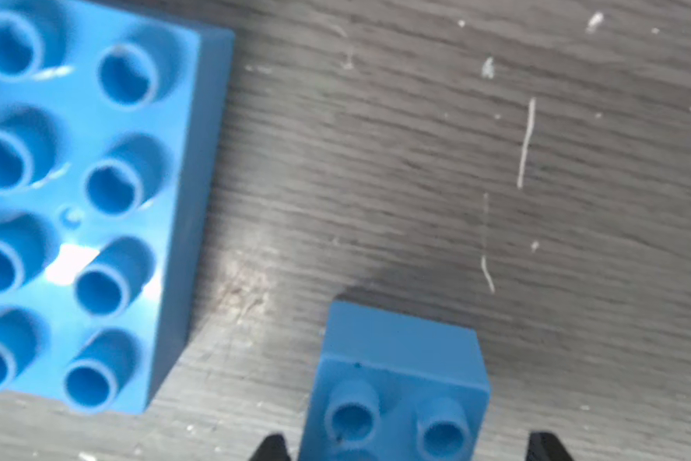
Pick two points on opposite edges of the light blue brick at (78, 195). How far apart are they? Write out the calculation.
True size ≈ 6.6 cm
Opposite edges: (47, 396), (109, 4)
Size in pixels = sqrt((109 - 47)^2 + (396 - 4)^2) = 397 px
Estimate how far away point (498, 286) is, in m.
0.110
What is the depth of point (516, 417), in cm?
11.7
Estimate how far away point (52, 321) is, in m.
0.090
